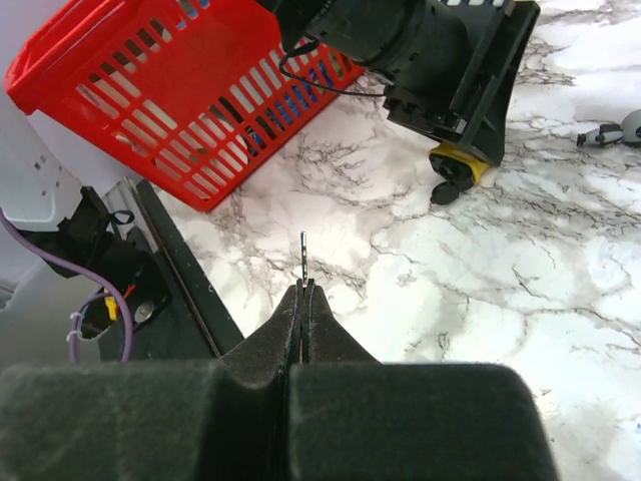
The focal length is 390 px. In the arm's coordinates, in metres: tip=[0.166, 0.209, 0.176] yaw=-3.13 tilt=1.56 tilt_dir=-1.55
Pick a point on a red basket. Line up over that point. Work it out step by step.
Red basket: pixel (172, 85)
Where the gripper would land: (430, 408)
Gap right in the image ≈ -0.169 m
Gap up in the image ≈ 0.301 m
Image right, in the arm's axes = (cos(yaw), sin(yaw)) = (cos(-3.13), sin(-3.13)) = (-1.000, -0.012)
Image up, in the arm's axes = (-sin(yaw), cos(yaw)) = (0.012, -1.000)
Move = gap right × image right + gap up × image up = -0.169 × (-1.000, -0.012) + 0.301 × (0.012, -1.000) = (0.173, -0.299) m
Goal = tip + move = (0.166, 0.209) + (0.173, -0.299) = (0.339, -0.090) m
Distance to move = √(0.173² + (-0.299)²) = 0.345 m
Already lined up (within 0.02 m)? 0.345 ≥ 0.02, so no
